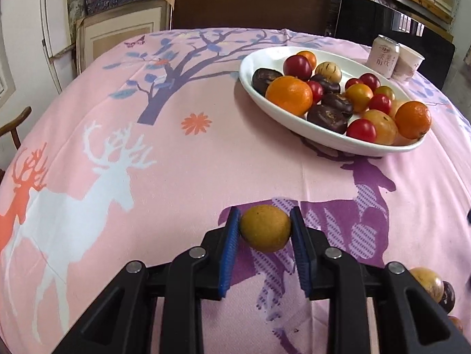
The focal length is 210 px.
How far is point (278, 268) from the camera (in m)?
0.125
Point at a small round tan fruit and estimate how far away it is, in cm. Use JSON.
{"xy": [264, 227], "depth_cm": 10.5}
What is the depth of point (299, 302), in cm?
11.0
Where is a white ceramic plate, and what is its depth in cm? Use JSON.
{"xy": [268, 58], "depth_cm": 28.8}
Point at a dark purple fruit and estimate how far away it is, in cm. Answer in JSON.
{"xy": [321, 115], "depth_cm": 19.1}
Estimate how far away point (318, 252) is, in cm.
8.0
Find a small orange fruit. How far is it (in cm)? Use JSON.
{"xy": [291, 93], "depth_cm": 18.9}
